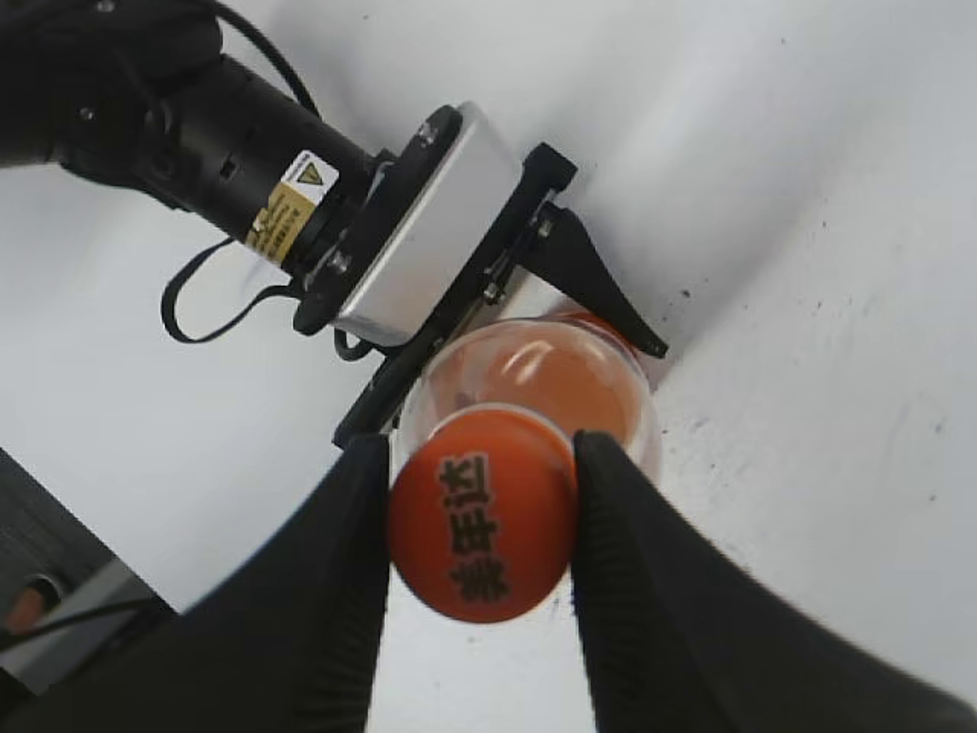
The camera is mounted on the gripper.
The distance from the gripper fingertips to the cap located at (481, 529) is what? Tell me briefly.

From the end effector fingertips to the cap located at (481, 529) it is 1.3cm.

